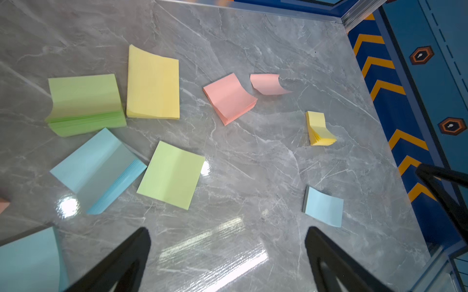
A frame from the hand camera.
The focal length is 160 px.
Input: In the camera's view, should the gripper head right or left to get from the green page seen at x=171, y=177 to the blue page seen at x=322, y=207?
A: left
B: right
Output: B
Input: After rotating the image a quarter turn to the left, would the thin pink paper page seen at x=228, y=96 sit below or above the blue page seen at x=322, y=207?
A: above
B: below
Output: B
